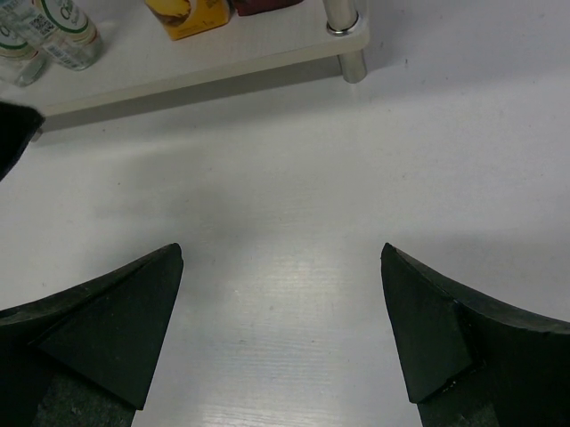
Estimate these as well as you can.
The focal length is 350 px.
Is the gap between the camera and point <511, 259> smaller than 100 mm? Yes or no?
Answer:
no
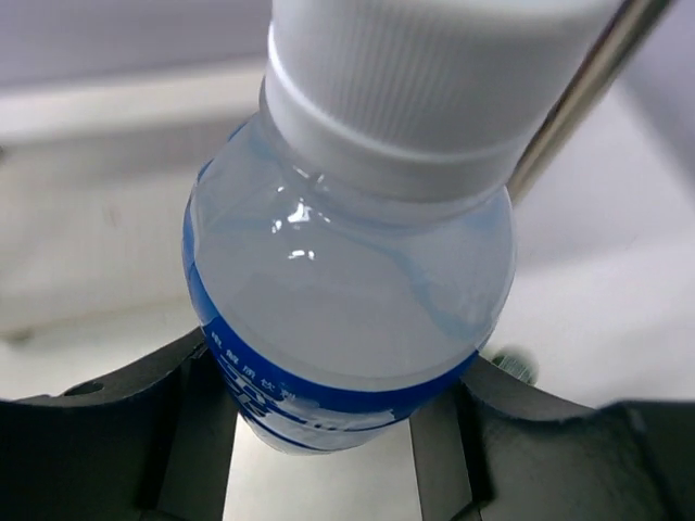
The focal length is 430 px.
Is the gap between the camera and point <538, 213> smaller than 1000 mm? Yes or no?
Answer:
yes
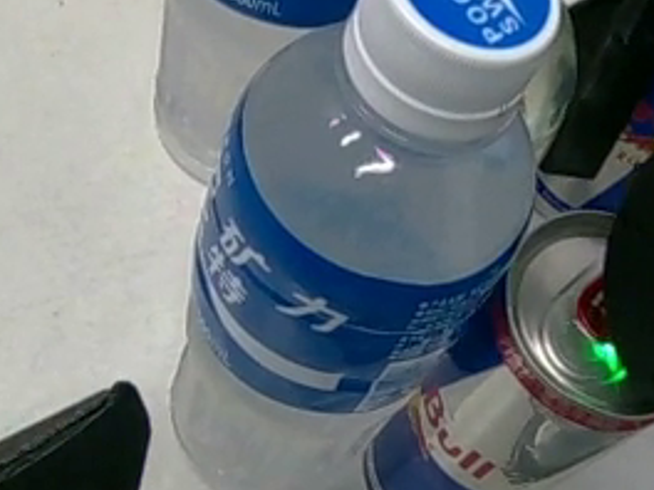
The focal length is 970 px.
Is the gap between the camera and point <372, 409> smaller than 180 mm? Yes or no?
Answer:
no
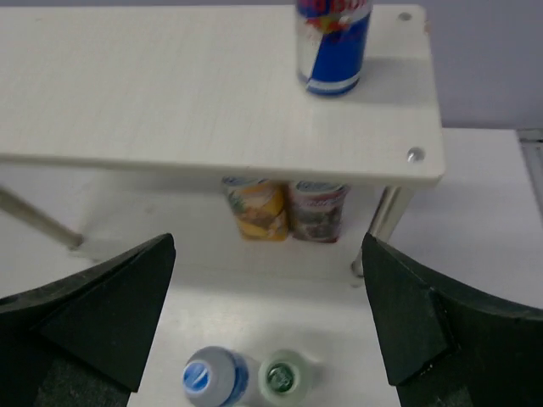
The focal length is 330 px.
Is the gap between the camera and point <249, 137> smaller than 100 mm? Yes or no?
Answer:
no
